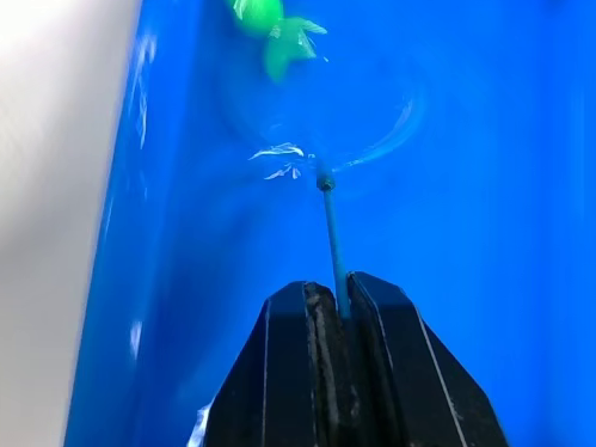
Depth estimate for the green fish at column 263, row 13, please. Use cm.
14.9 cm.

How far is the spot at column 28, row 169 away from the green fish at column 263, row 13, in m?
0.086 m.

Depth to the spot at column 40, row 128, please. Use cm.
14.2 cm.

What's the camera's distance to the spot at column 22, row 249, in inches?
5.3 in.

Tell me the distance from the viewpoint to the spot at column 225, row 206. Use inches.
5.5 in.

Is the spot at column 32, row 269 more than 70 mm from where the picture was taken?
Yes.

